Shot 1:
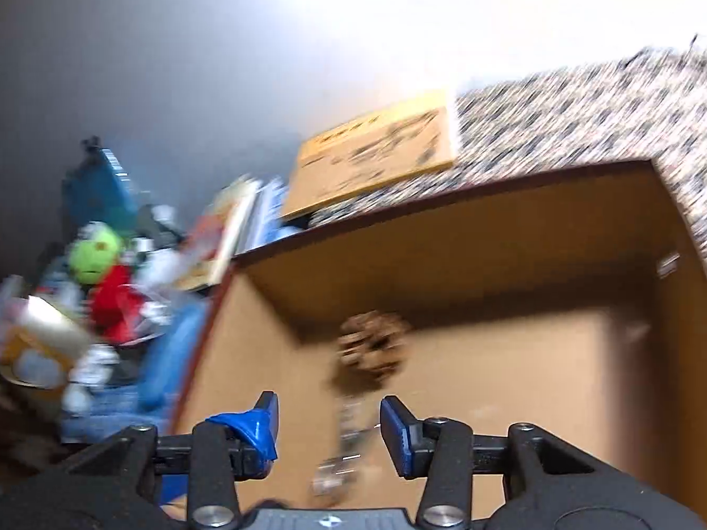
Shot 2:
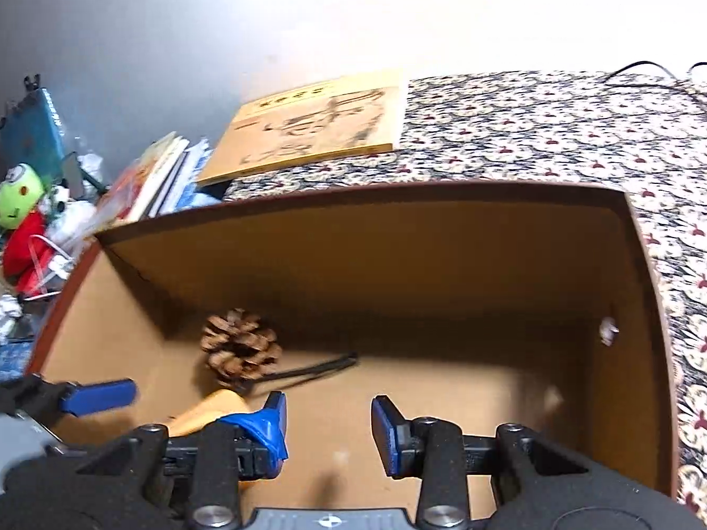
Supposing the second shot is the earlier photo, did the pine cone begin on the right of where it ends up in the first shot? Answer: no
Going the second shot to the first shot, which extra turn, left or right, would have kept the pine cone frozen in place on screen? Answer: right
